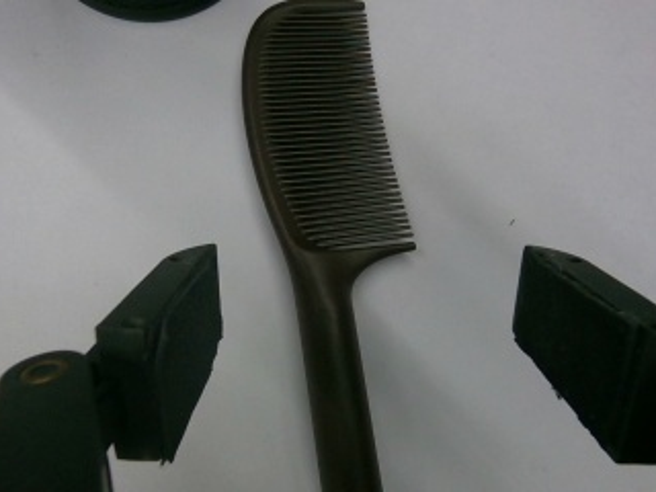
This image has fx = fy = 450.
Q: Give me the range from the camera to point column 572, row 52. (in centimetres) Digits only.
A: 18.8
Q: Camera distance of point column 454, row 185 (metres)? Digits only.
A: 0.171
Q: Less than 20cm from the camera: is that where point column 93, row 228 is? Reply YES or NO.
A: YES.
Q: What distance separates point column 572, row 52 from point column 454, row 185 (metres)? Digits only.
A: 0.083
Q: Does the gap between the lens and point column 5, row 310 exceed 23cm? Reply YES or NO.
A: NO.
